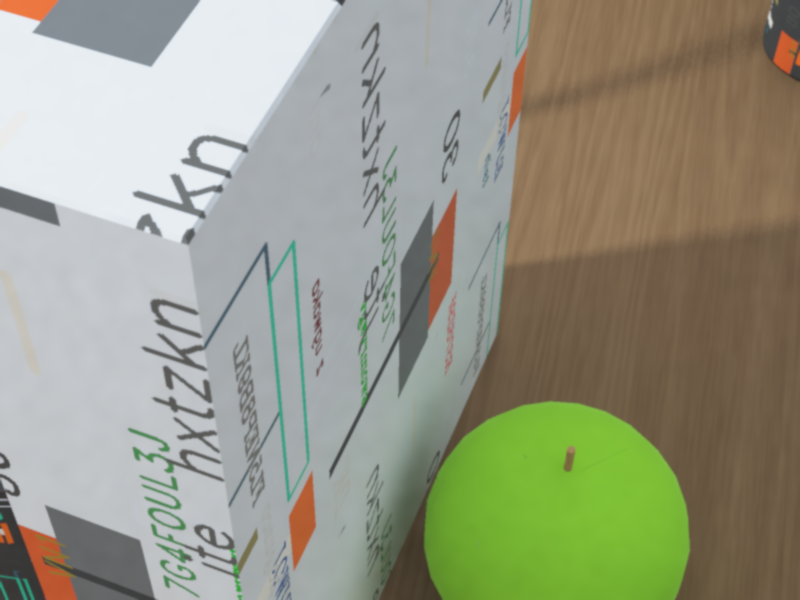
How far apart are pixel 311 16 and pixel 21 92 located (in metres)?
0.053

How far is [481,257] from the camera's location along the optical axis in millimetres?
480

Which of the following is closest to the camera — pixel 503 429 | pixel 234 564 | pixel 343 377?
pixel 234 564

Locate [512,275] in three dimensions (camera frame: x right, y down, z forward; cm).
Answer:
(4.4, -1.0, 57.8)

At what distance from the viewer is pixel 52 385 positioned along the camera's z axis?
285 millimetres

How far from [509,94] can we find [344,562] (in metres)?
0.148

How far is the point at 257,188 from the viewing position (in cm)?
25.5

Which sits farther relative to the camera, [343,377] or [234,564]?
[343,377]

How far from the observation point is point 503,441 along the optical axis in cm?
44.4

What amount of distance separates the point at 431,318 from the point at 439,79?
9.7cm

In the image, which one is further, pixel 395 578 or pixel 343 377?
pixel 395 578

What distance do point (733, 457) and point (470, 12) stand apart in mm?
230

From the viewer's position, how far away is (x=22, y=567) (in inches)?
17.01

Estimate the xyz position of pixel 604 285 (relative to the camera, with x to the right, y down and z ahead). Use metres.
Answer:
(0.080, -0.006, 0.576)

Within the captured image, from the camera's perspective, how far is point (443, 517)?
44.4cm

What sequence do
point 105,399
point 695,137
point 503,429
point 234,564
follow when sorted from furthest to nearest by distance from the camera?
point 695,137 > point 503,429 > point 234,564 > point 105,399

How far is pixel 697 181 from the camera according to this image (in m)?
0.611

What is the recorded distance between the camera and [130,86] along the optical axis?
0.254 meters

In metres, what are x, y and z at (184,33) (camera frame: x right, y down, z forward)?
(-0.039, -0.048, 0.263)

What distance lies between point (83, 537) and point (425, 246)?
12.2cm

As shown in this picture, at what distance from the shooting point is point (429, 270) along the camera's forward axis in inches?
16.14

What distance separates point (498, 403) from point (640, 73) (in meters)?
0.193

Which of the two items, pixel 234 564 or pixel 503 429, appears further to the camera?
pixel 503 429
